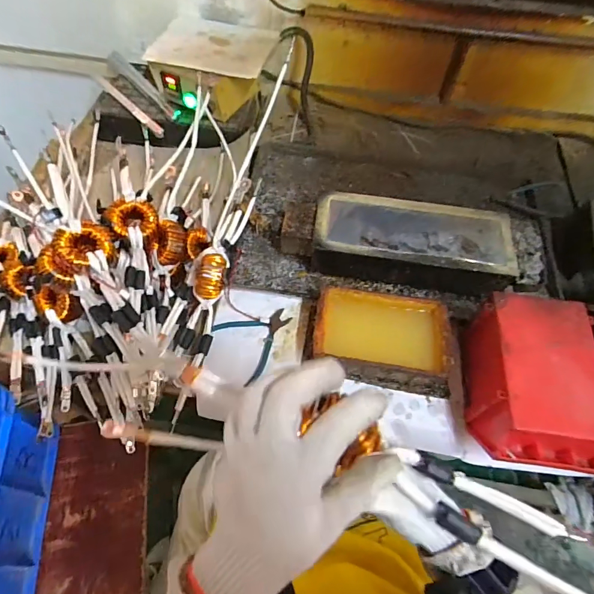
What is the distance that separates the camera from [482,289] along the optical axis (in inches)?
27.95

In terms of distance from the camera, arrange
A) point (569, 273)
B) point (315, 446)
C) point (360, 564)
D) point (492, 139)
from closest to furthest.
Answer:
point (315, 446) < point (360, 564) < point (569, 273) < point (492, 139)

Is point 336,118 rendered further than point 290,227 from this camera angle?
Yes

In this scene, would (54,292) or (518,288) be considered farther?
(518,288)

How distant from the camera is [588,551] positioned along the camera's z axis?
133.8 centimetres

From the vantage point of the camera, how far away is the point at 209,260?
683 millimetres

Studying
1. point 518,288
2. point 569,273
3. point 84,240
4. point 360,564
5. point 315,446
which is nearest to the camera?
point 315,446

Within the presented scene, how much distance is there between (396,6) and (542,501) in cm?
148.6

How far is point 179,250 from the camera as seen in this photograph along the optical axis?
686 mm

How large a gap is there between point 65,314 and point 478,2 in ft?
3.372

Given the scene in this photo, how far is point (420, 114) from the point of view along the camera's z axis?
1070 millimetres

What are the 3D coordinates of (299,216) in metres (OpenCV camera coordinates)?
(0.004, -0.145, 0.732)

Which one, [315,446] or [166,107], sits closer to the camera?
[315,446]

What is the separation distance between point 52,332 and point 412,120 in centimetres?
98.8

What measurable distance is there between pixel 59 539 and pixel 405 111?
118.9cm

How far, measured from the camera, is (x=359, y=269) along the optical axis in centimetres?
71.9

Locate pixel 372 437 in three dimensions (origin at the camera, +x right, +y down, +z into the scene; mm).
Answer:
(58, 110, 305)

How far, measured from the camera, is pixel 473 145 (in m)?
1.057

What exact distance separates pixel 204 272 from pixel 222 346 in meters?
0.129

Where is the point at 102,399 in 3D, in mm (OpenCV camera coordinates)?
(-313, 166, 628)

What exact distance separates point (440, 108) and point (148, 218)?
0.809 m

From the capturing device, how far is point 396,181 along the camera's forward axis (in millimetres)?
913

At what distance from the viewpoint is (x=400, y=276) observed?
0.716 meters
